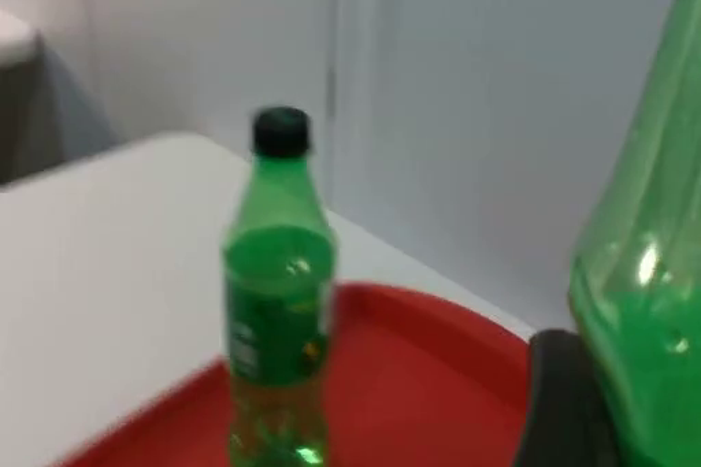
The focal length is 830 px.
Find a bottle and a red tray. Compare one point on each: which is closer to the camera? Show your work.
Bottle: at (281, 241), depth ≈ 42.6 cm
Red tray: at (425, 377), depth ≈ 60.8 cm
Comparison: 42.6 < 60.8
Closer: bottle
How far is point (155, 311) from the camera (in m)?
0.642
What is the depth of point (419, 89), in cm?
65.7
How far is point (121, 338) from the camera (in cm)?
61.1
